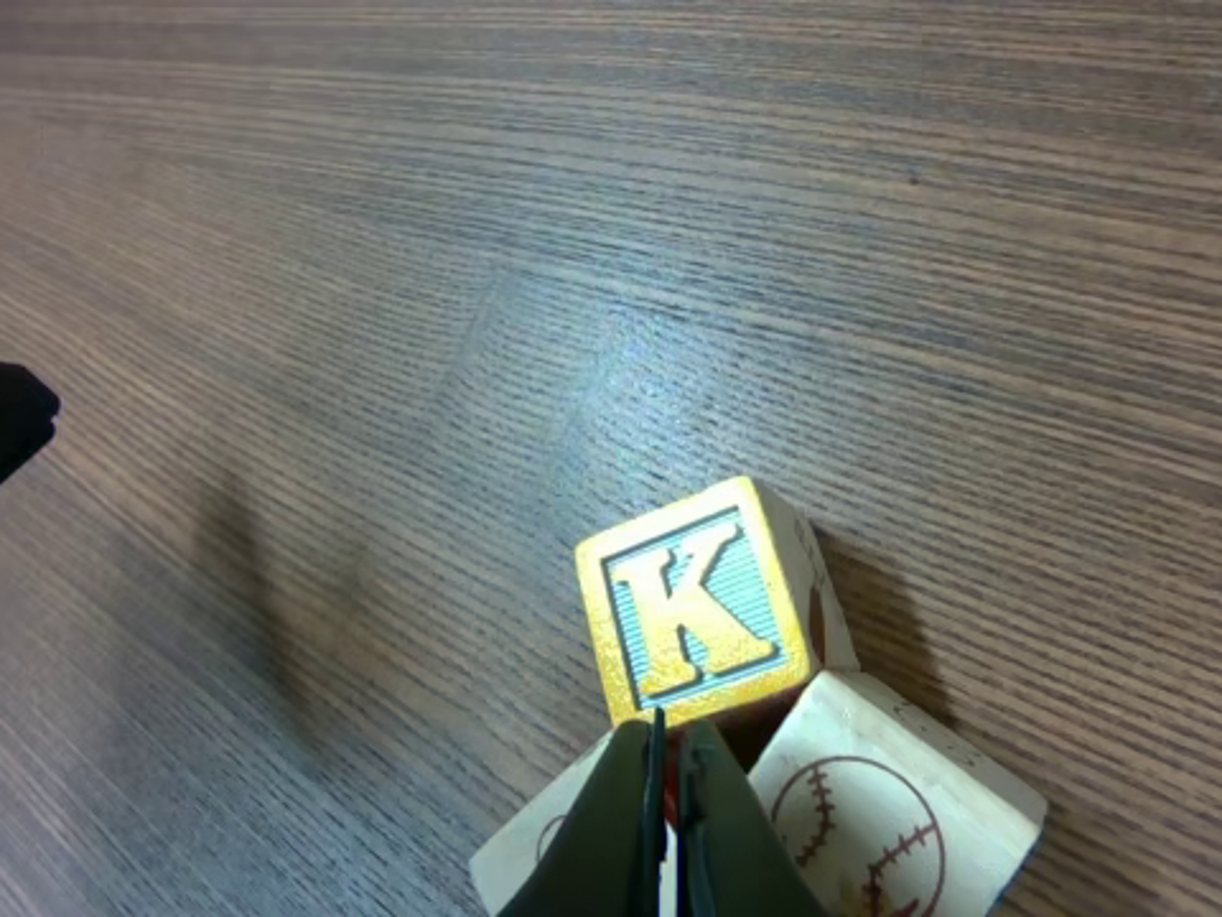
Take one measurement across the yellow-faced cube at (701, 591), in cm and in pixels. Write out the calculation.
Physical span ≈ 2.9 cm
Endpoints: (673, 506), (740, 707)
Apparent span = √((740 - 673)² + (707 - 506)²) = 212 px
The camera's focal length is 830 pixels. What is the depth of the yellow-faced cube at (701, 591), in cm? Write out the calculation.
Depth = focal length · physical span / apparent span = 830 · 2.9 / 212 = 11.4 cm
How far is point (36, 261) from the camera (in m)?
0.276
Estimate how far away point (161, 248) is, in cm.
24.6
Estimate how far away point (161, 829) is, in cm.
18.5
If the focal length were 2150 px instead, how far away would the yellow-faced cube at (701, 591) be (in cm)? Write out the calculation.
Depth = focal length · physical span / apparent span = 2150 · 2.9 / 212 = 29.4 cm
